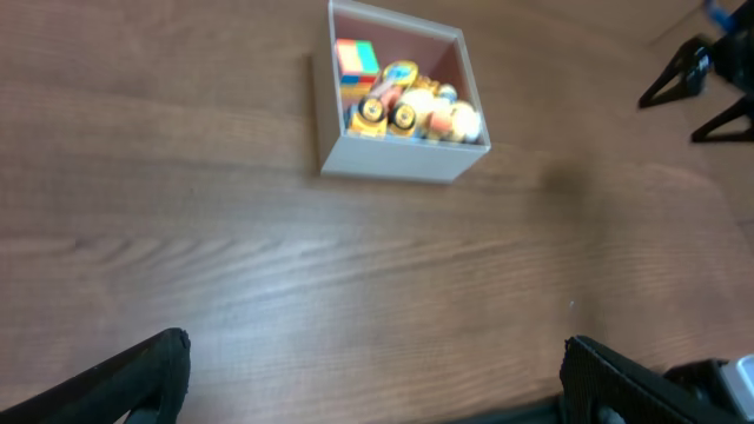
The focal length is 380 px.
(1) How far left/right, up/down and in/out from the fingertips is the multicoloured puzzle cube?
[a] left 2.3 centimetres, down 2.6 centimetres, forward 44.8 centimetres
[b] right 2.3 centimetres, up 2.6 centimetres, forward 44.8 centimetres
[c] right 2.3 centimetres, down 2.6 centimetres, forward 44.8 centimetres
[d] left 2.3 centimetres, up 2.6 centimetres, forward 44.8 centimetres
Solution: d
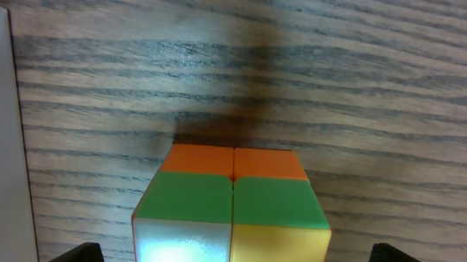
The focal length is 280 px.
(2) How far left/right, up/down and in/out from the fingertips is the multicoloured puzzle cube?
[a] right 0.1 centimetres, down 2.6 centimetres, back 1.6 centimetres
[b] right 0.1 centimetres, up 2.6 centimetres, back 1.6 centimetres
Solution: b
